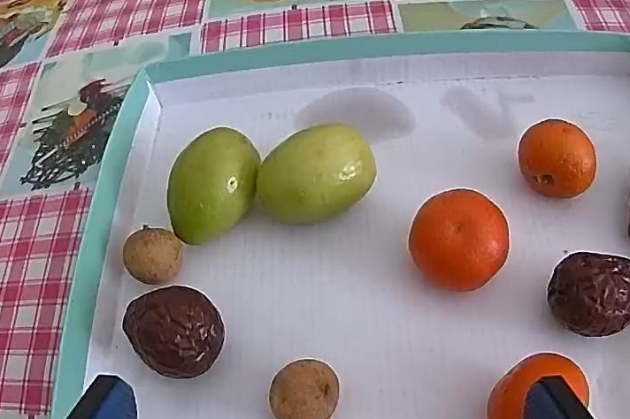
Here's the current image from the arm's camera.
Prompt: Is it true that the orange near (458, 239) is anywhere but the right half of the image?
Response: No

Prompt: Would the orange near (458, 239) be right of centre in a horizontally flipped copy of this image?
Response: No

